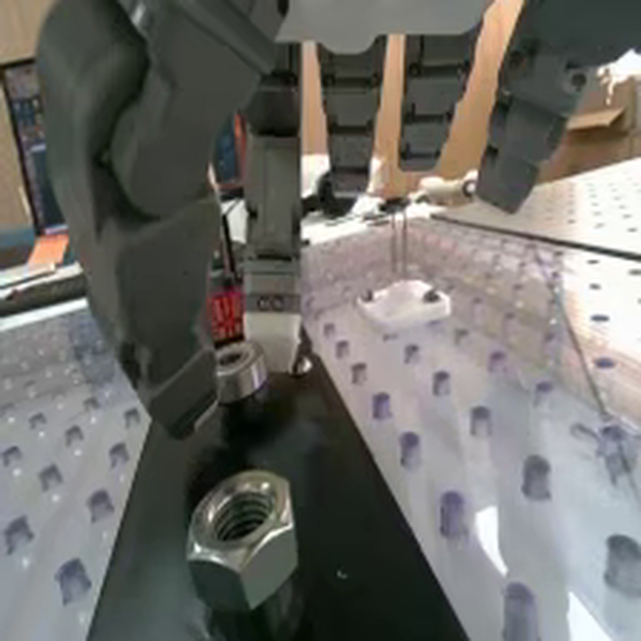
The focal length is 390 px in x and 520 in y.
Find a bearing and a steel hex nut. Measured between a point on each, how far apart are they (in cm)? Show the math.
Bearing: at (241, 370), depth ≈ 12.8 cm
Steel hex nut: at (247, 539), depth ≈ 6.5 cm
Difference across the image ≈ 2.1 cm
Depth difference = 12.8 - 6.5 = 6.3 cm
Straight-line distance = sqrt(difference across the image^2 + depth difference^2) = sqrt(2.1^2 + 6.3^2) = 6.6 cm
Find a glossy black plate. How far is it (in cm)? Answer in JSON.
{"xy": [336, 550], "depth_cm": 8.3}
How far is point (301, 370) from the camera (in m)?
0.156
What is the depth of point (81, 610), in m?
0.095
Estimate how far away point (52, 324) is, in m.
0.349
